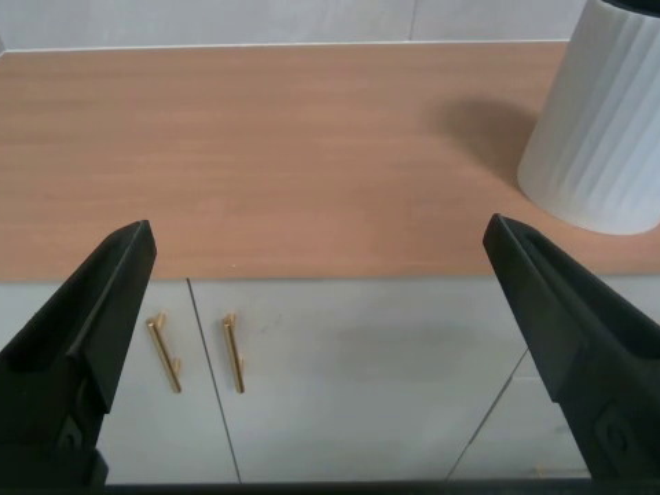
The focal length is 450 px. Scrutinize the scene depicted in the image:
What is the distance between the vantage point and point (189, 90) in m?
0.680

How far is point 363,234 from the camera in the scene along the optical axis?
447 millimetres

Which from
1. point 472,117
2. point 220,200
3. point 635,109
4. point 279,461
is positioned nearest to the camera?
point 635,109

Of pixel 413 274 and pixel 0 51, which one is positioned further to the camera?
pixel 0 51

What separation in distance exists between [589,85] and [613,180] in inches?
3.52

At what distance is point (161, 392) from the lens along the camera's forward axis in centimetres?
60.7

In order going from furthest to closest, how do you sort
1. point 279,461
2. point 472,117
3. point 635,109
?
point 279,461 > point 472,117 > point 635,109

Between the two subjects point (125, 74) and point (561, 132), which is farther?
point (125, 74)

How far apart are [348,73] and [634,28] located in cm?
45.5

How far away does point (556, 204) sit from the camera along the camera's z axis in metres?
0.476

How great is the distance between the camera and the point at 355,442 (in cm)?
77.8

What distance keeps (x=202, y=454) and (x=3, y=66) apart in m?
0.787

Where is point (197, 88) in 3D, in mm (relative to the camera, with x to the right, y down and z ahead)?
(-210, -249, 686)

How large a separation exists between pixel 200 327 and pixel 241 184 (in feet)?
0.552

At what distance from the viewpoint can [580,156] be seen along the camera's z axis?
17.12 inches

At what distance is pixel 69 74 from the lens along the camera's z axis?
0.712 meters

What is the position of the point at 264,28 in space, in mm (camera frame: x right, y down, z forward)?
(-123, -406, 820)

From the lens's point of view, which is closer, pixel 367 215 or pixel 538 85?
pixel 367 215

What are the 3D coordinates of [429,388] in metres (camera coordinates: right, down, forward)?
(0.137, 0.197, 0.634)

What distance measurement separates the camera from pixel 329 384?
60.8 cm

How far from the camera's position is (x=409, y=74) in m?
0.757

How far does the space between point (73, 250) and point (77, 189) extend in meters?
0.106

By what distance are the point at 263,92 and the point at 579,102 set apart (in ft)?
1.414
